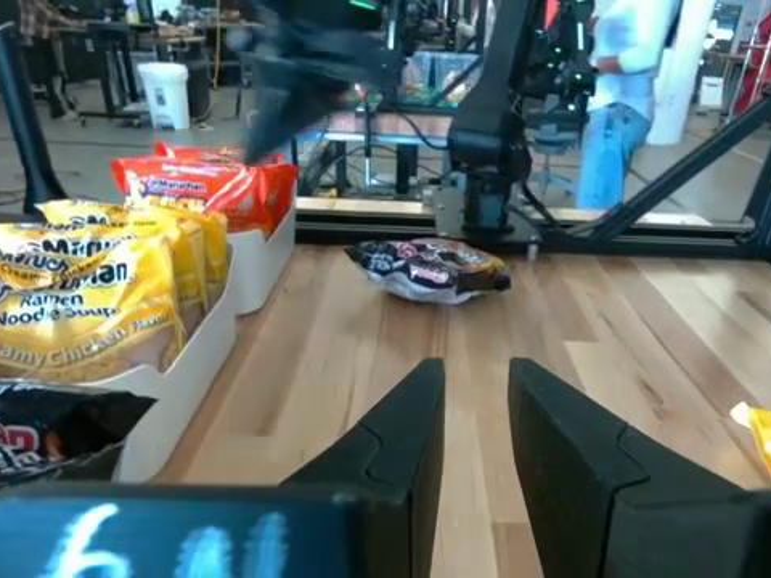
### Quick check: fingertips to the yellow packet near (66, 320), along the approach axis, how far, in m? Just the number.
0.188

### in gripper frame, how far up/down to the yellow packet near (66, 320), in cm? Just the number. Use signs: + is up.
-6.6

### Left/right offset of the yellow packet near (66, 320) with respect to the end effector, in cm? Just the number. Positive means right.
-23.2

